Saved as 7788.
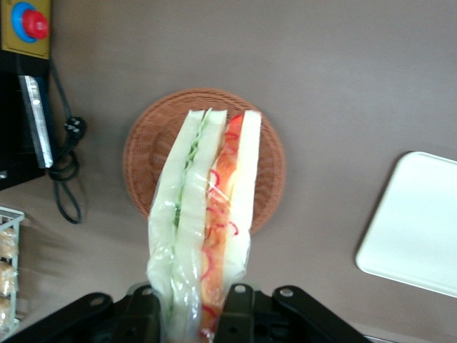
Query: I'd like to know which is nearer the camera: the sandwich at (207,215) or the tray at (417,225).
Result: The sandwich
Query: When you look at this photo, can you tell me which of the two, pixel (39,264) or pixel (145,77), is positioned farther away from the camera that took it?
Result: Pixel (39,264)
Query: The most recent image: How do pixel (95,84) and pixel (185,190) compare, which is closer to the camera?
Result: Pixel (185,190)
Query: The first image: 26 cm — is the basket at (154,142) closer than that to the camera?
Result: No
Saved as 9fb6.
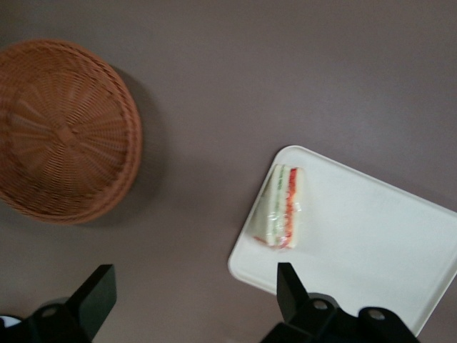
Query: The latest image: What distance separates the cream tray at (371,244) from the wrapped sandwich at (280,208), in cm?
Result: 19 cm
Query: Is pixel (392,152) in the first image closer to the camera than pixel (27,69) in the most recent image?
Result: No
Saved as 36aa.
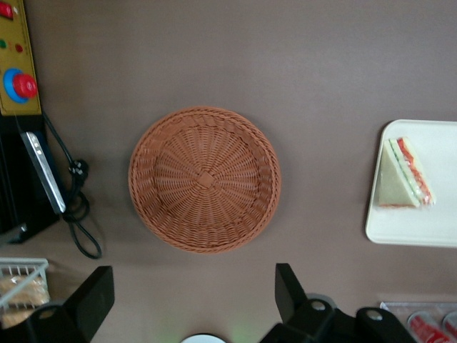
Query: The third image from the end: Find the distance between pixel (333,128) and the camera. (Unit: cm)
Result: 51 cm
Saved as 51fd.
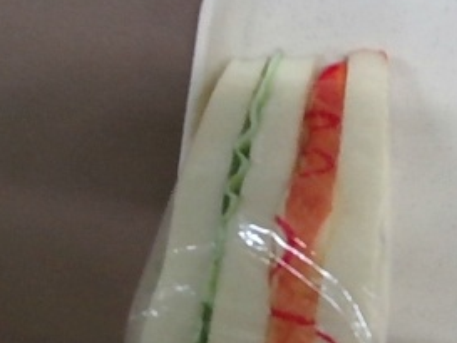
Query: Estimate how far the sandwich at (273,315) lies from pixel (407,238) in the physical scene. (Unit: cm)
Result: 7 cm
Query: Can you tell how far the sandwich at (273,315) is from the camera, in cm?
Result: 14 cm
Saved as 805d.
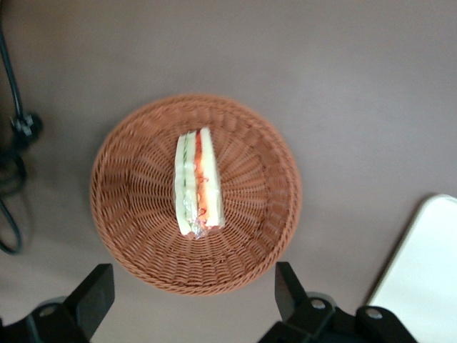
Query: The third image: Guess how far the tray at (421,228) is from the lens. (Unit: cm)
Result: 60 cm
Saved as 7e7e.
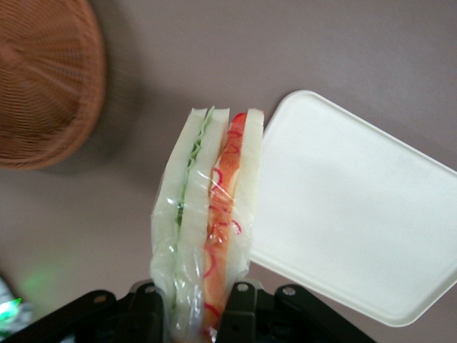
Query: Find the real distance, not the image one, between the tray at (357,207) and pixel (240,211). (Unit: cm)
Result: 32 cm
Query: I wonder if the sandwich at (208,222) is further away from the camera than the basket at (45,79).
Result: No
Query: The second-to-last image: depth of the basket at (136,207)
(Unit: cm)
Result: 43 cm
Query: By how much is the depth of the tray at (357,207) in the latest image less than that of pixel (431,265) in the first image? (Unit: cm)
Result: 16 cm
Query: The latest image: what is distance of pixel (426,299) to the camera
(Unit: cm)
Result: 45 cm
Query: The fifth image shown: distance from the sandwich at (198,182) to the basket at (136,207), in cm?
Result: 14 cm
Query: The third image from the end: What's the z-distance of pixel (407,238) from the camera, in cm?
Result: 19 cm
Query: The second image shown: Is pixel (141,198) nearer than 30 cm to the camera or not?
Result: No
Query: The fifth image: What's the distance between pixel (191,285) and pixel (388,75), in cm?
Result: 43 cm
